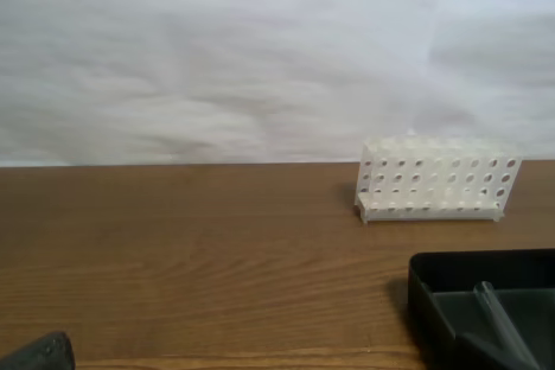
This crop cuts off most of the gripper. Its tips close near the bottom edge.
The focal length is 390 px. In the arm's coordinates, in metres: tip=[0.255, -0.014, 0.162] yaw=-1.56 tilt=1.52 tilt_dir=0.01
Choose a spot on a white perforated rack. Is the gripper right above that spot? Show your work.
White perforated rack: pixel (429, 178)
Going straight down, the gripper lands: below the picture
Error right in the picture ≈ 0.197 m
Error up in the picture ≈ 0.358 m
Picture right, in the arm's axes = (cos(yaw), sin(yaw)) = (cos(-1.56), sin(-1.56)) = (0.011, -1.000)
Picture up, in the arm's axes = (-sin(yaw), cos(yaw)) = (1.000, 0.011)
Move = error right × picture right + error up × picture up = 0.197 × (0.011, -1.000) + 0.358 × (1.000, 0.011) = (0.360, -0.193) m
New position = tip + move = (0.255, -0.014) + (0.360, -0.193) = (0.615, -0.207) m
Length of the move = √(0.360² + (-0.193)²) = 0.408 m
Lined up (within 0.02 m)? 0.408 ≥ 0.02, so no
